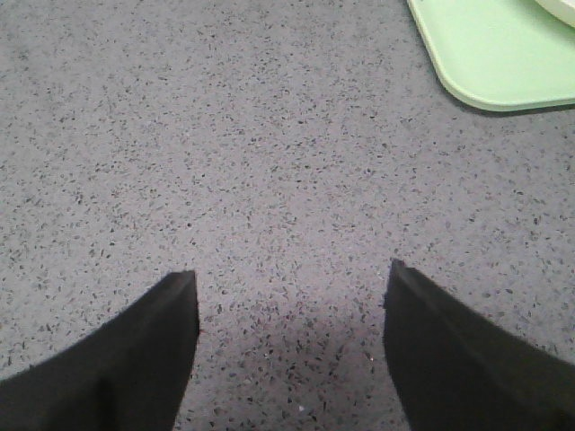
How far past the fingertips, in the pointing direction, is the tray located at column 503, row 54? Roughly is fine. approx. 22cm
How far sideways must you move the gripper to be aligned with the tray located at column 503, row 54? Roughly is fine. right by 15cm
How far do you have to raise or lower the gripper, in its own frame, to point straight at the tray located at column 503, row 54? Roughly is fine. up by 6cm
